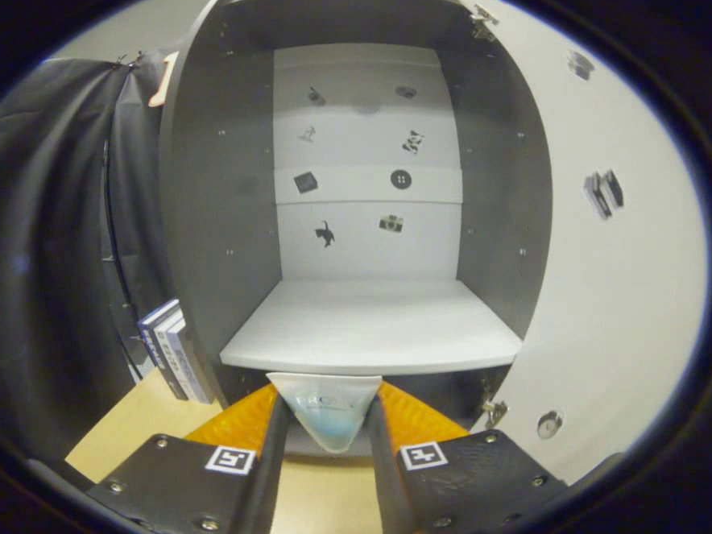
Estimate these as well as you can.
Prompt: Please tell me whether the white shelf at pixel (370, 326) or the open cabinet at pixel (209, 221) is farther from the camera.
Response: white shelf

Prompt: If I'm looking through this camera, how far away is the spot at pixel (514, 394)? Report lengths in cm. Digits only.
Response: 23.0

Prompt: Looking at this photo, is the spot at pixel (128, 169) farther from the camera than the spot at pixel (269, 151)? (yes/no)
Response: Yes.

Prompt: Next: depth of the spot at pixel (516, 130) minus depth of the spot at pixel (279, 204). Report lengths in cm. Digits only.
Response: -24.2

